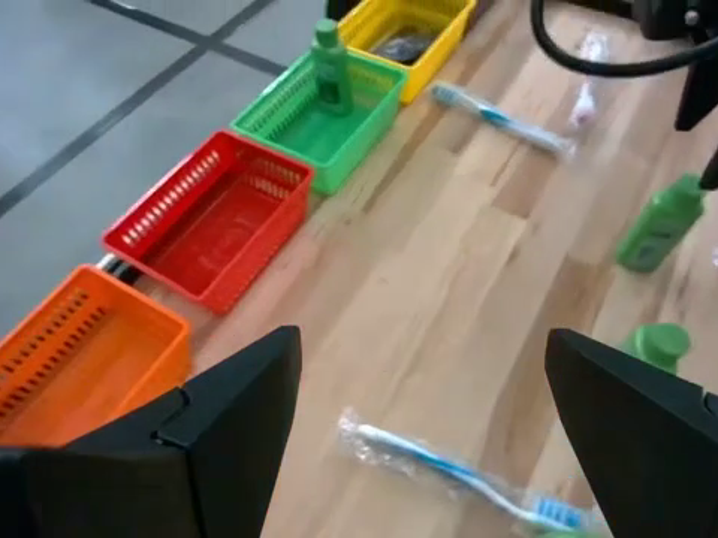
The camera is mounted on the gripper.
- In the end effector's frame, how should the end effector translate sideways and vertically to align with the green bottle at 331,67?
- 2 inches to the left / 3 inches up.
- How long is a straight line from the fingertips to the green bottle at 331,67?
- 18 inches.
